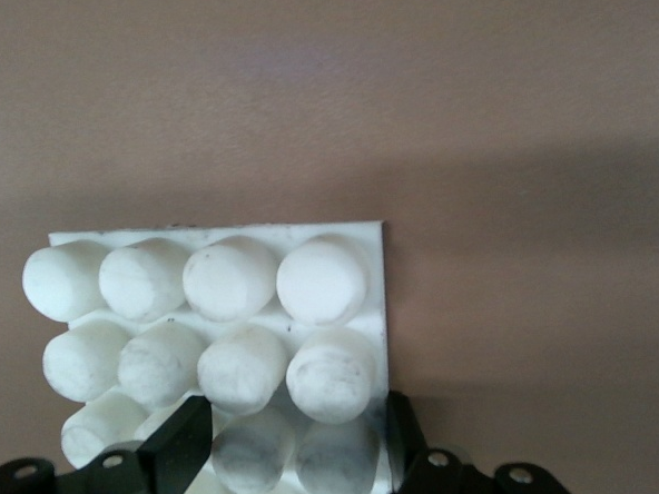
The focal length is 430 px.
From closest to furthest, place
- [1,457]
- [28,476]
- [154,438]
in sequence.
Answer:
[28,476]
[154,438]
[1,457]

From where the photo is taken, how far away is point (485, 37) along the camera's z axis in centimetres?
12.3

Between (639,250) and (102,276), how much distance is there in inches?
6.51

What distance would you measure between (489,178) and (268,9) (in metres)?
0.085

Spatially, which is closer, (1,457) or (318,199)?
(318,199)

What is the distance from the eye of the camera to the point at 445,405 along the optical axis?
148 millimetres

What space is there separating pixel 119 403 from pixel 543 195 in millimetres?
165

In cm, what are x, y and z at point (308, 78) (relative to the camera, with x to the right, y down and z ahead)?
(-0.7, -5.3, 13.6)

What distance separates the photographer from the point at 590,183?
124 millimetres

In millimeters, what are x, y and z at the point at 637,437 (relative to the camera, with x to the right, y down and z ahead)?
(99, 61, 136)

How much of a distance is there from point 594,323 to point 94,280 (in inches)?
6.50

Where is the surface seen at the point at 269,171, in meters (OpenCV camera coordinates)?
(-0.020, -0.025, 0.145)

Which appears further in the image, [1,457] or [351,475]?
[1,457]

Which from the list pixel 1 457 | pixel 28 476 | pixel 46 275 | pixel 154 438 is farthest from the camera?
pixel 1 457

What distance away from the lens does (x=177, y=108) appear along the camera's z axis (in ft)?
0.484

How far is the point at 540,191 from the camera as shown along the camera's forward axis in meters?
0.128

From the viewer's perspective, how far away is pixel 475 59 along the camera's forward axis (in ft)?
0.408

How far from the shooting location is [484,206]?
132 millimetres

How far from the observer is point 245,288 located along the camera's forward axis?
0.425 feet

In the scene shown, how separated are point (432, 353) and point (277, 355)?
0.171 ft

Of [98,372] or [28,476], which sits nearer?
[28,476]

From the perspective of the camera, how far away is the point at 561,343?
13.5 centimetres

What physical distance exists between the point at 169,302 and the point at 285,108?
74 mm
